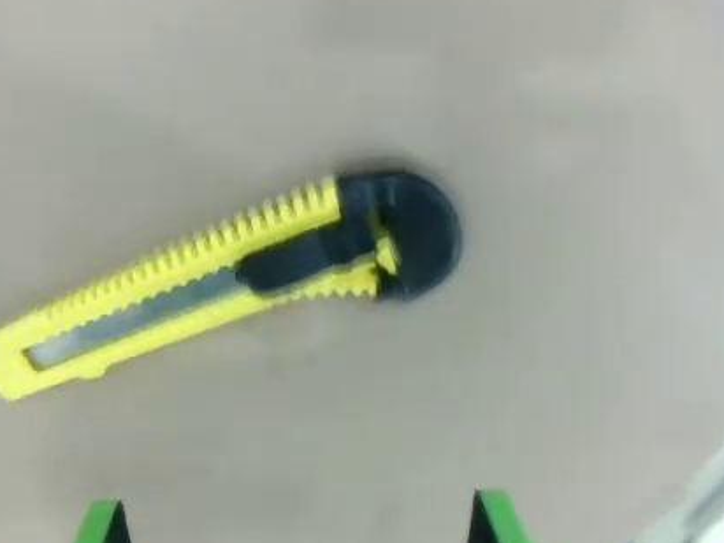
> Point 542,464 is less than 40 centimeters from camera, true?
yes
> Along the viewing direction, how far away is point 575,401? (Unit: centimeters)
21
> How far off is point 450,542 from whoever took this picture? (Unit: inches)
9
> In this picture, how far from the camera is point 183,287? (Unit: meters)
0.17
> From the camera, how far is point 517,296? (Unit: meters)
0.19
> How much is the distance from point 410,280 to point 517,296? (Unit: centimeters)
4
